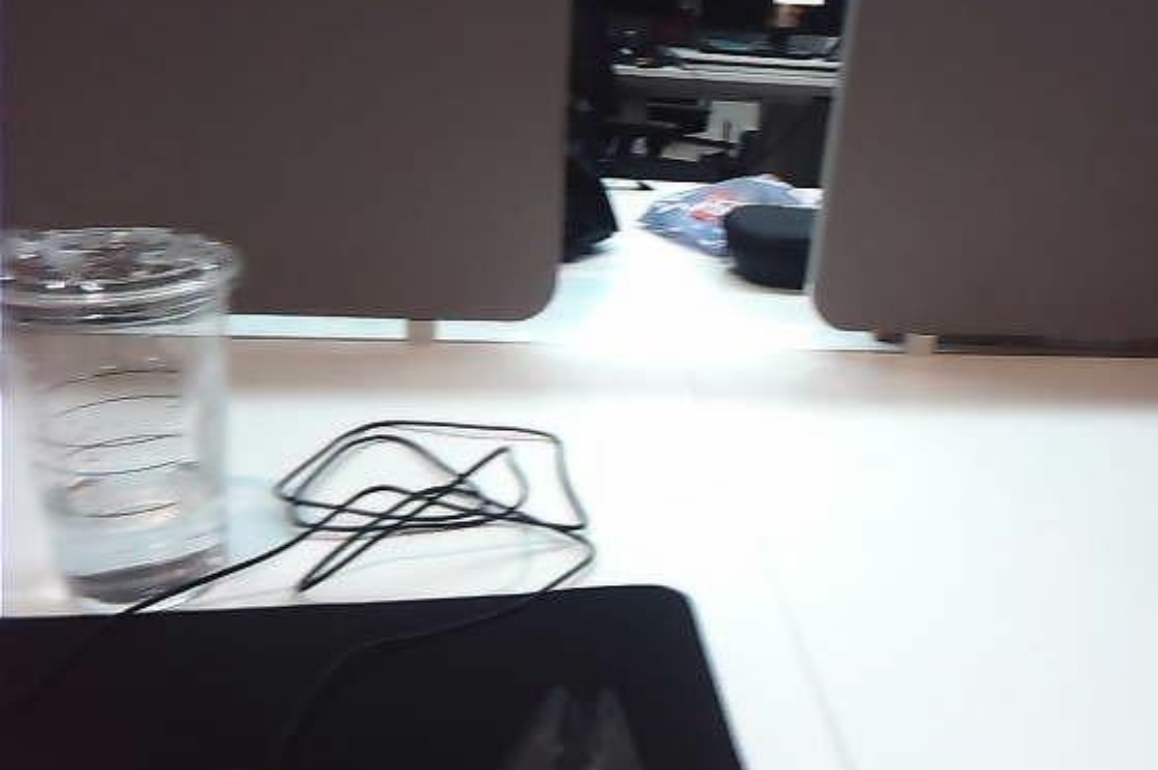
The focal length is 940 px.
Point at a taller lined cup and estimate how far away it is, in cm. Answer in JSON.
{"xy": [114, 415], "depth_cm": 36.2}
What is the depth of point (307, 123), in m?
0.640
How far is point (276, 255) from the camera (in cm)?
67.2
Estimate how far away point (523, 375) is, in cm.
68.0
